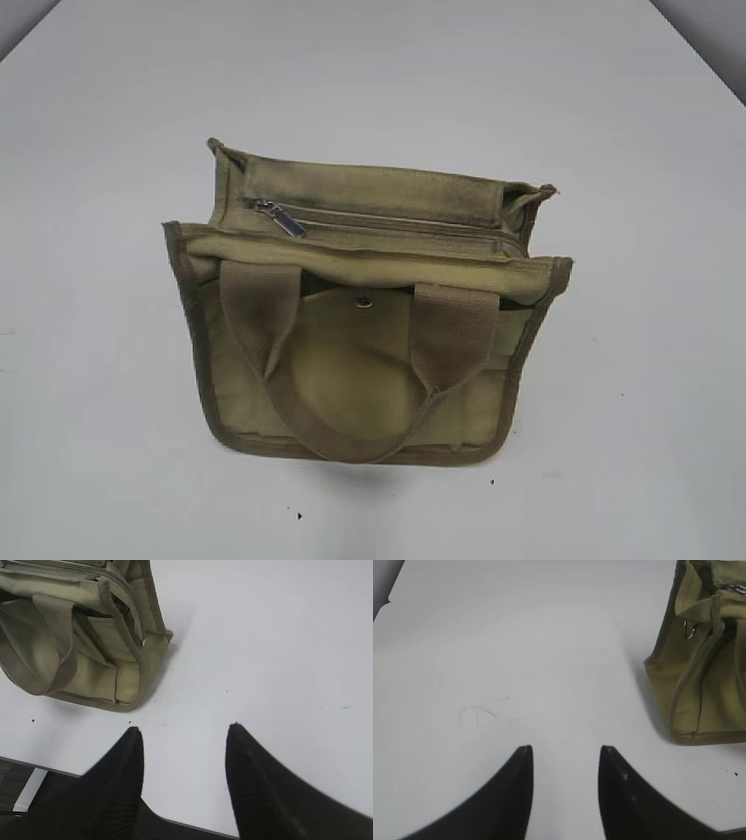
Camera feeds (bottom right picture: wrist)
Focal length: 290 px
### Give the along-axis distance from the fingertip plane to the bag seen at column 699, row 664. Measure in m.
About 0.217 m along the axis.

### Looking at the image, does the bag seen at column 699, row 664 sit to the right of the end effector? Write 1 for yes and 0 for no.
1

